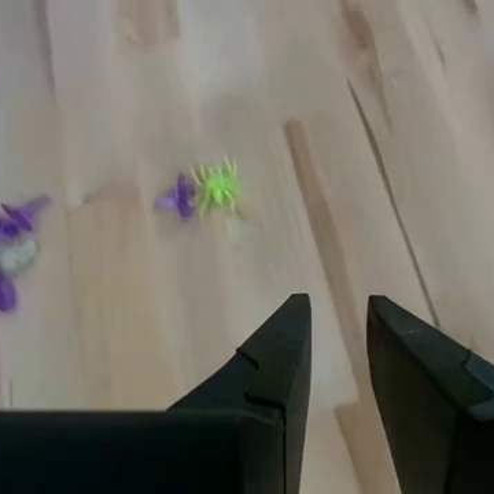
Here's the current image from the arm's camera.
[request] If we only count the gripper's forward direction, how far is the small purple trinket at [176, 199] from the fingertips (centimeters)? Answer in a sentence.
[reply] In the pointing direction, the distance still to close between the jaws and the small purple trinket at [176, 199] is 14.3 cm.
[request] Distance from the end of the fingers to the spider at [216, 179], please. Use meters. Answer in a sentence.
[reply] Measured at the fingertips, my distance to the spider at [216, 179] is 0.160 m.
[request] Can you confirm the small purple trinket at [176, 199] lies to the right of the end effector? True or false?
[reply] False.
